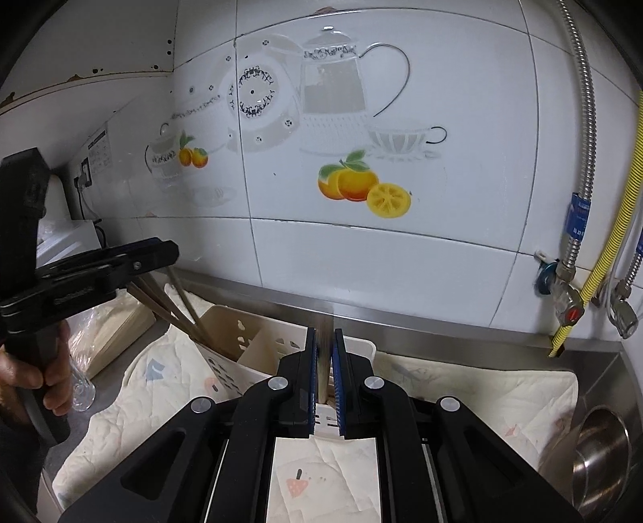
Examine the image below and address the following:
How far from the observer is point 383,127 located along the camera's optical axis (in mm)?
202

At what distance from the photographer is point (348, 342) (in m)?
0.237

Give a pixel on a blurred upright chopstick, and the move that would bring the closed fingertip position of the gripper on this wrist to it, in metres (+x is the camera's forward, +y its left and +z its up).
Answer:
(322, 354), offset (-0.007, 0.000, -0.005)

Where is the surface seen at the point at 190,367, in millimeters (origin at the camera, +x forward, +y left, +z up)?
(354, 219, -158)

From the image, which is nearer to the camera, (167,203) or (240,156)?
(240,156)

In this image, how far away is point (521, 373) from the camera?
0.783 ft

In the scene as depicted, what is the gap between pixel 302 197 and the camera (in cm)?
27.2

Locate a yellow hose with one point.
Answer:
(608, 256)

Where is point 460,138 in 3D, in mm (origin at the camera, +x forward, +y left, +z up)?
(179, -130, 126)

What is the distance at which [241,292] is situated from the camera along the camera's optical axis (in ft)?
1.176

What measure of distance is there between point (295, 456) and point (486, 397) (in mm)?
269

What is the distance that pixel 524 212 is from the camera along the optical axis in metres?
0.184

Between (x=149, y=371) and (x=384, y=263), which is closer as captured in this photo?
(x=384, y=263)

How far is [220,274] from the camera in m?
0.396

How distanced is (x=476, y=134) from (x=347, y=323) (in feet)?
0.865

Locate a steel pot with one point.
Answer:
(599, 455)

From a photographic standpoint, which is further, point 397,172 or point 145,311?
point 145,311

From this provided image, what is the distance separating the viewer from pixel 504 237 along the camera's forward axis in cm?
20.6

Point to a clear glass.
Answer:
(82, 390)

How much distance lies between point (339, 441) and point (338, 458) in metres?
0.024

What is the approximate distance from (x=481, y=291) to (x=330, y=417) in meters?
0.220

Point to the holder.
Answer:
[245,346]
